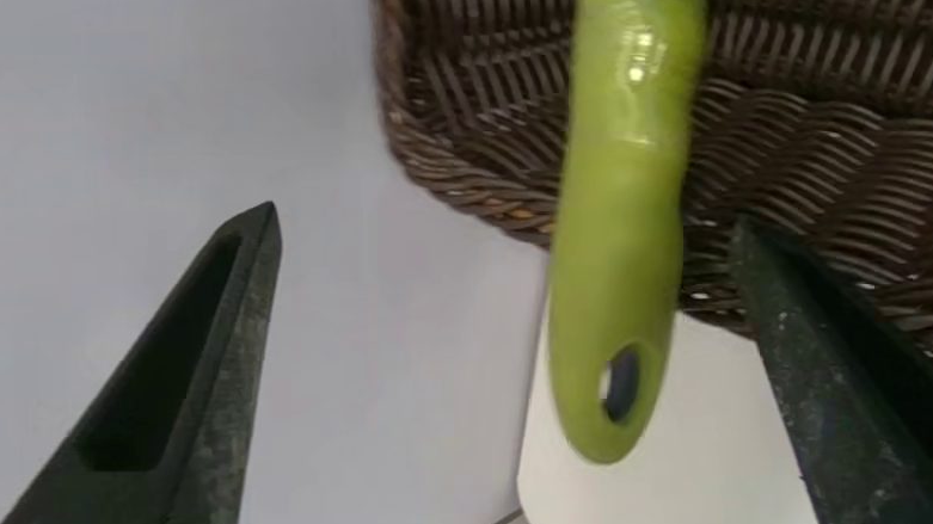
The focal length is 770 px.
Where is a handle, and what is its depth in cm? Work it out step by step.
Position in the image: (627, 185)
Edge pixels: (563, 183), (678, 195)
Size in pixels = sqrt((678 - 563)^2 + (195 - 183)^2) = 116 px
Actual size: about 2.7 cm
Distance = focal length * actual size / size in pixels = 770 * 2.7 / 116 = 17.9 cm
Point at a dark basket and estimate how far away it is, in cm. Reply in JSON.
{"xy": [884, 125], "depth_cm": 21.4}
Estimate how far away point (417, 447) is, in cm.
35.1
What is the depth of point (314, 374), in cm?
29.2
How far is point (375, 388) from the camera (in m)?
0.32
